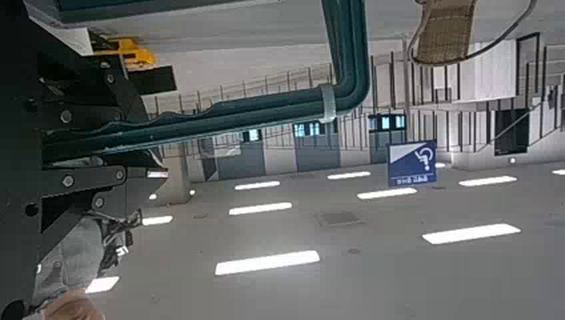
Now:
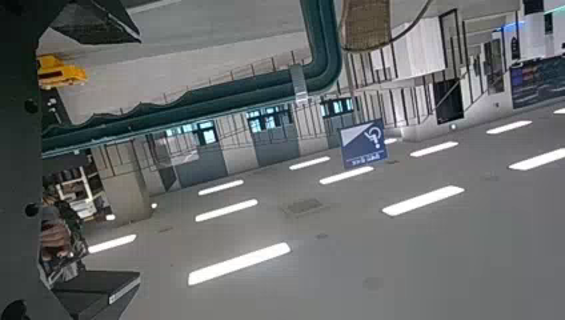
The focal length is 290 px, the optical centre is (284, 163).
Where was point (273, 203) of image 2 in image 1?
[307, 209]
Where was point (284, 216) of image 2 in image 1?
[317, 224]
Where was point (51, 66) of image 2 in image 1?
[127, 48]
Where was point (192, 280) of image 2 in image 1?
[219, 270]
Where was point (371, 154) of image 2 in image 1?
[418, 175]
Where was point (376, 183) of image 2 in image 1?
[419, 207]
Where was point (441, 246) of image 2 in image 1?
[487, 286]
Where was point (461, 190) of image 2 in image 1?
[516, 230]
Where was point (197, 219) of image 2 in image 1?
[231, 212]
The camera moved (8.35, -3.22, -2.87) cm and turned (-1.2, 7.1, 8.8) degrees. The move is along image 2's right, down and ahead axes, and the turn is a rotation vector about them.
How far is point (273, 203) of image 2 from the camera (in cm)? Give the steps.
Match in image 1: (307, 209)
Lens distortion: small
Corrected for the turn = (307, 209) rotated by (1.2, -7.1, -8.8) degrees = (277, 201)
Shift in x = 277 − 273 = 4 px, too small to triangulate
Depth by eye ≈ 536.0 cm
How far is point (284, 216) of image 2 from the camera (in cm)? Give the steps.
Match in image 1: (317, 224)
Lens distortion: small
Corrected for the turn = (317, 224) rotated by (1.2, -7.1, -8.8) degrees = (289, 214)
Shift in x = 289 − 284 = 5 px, too small to triangulate
Depth by eye ≈ 465.6 cm
